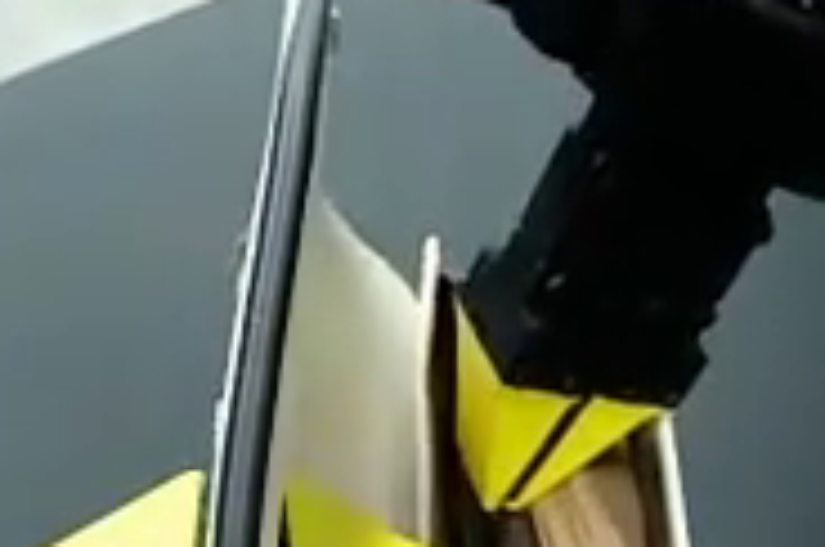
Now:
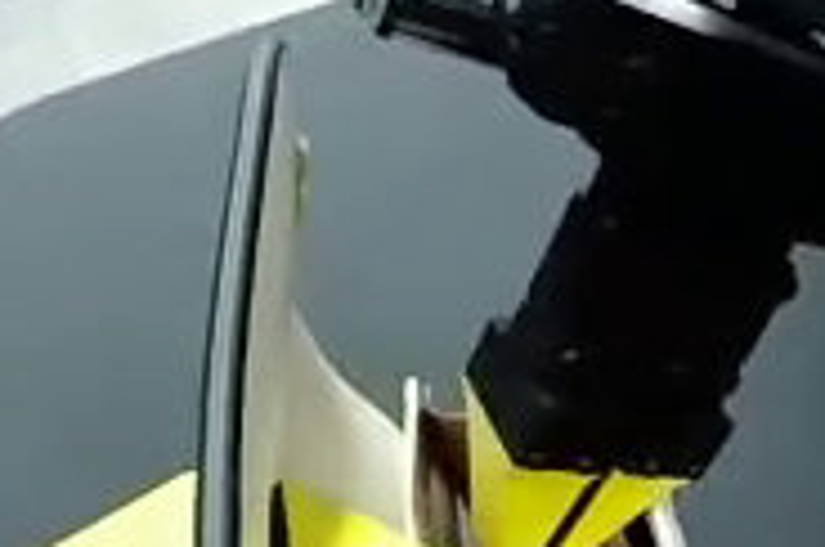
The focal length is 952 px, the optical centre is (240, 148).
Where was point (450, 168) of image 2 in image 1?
[431, 135]
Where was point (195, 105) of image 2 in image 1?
[165, 79]
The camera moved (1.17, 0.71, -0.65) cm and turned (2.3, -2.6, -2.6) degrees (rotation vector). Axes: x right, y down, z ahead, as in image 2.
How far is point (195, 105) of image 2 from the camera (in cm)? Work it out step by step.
Same point in image 1: (165, 79)
Lens distortion: small
Without the rotation = (165, 79) rotated by (-2.3, 2.6, 2.6) degrees = (211, 115)
Shift in x = 211 − 195 = 16 px
Pixels from centre = 211 − 240 = -29 px
Depth = (focal length × move right − pixels from centre × move ahead) / shift = (952 × 1.17 − (-29) × (-0.65)) / 16 = (1113.84 − 18.85) / 16 = 1094.99 / 16 = 68.4 cm
